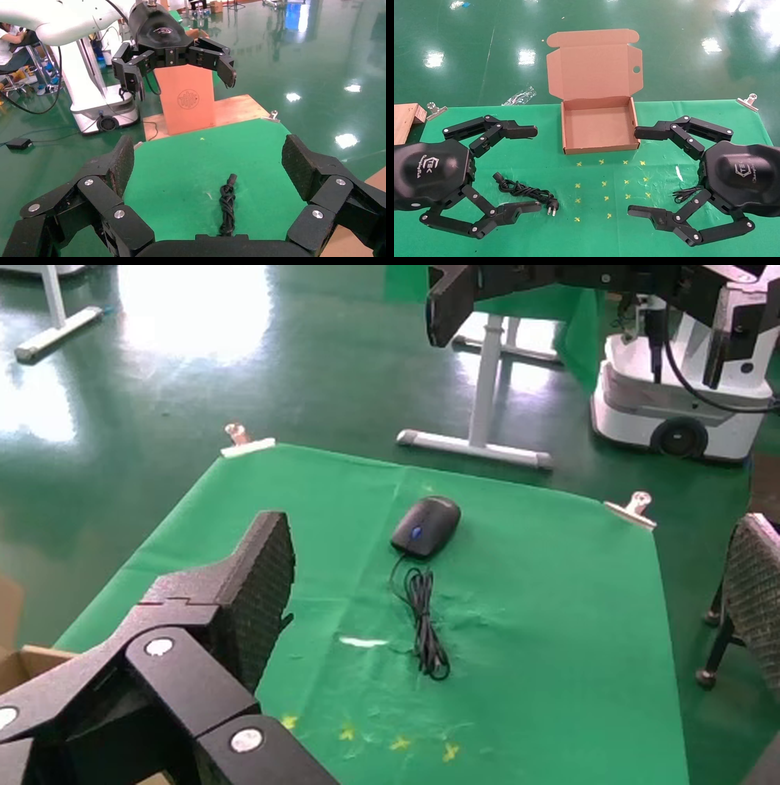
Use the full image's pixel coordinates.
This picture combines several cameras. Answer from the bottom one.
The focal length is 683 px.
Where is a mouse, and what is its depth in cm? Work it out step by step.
Location: (426, 526)
Edge pixels: (409, 511), (447, 544)
Apparent size = √((447 − 409)² + (544 − 511)²) = 50 px
Actual size ≈ 6.3 cm
Depth = focal length × actual size / apparent size = 683 × 6.3 / 50 = 86.1 cm
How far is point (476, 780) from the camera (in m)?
0.56
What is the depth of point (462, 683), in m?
0.64
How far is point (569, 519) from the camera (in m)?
0.87
